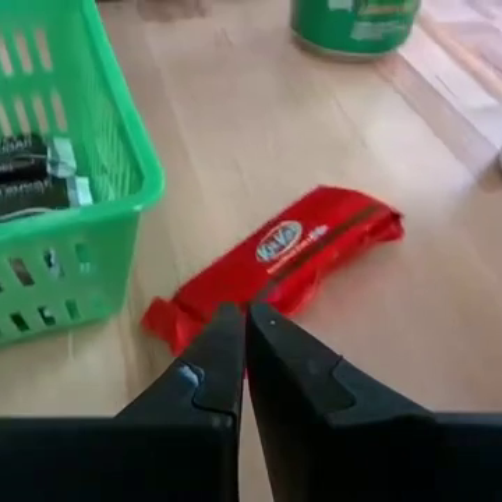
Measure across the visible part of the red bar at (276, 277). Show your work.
Actual span ≈ 2.9 cm
Edges: (248, 236), (299, 310)
Span in pixels = √((299 − 248)² + (310 − 236)²) = 90 px
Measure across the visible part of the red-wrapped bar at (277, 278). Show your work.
Actual span ≈ 2.8 cm
Edges: (248, 237), (299, 310)
Span in pixels = √((299 − 248)² + (310 − 237)²) = 89 px
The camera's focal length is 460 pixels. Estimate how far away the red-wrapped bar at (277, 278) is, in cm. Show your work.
Distance = focal length × actual span / span in pixels = 460 × 2.8 / 89 = 14.5 cm
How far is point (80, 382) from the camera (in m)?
0.125
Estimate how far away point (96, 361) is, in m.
0.129
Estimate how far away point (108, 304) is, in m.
0.129
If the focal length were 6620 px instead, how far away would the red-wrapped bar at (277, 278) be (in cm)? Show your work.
Distance = focal length × actual span / span in pixels = 6620 × 2.8 / 89 = 208.3 cm
